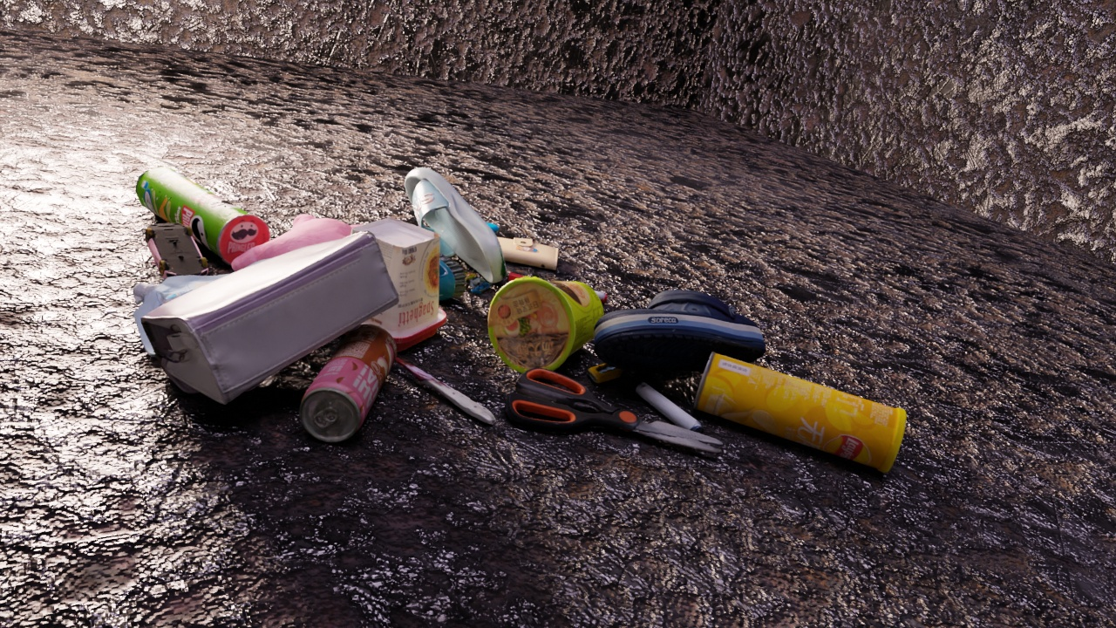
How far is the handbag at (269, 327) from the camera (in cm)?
77.3
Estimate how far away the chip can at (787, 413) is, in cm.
87.4
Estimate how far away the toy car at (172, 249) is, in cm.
99.3
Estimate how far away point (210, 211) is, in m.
1.051
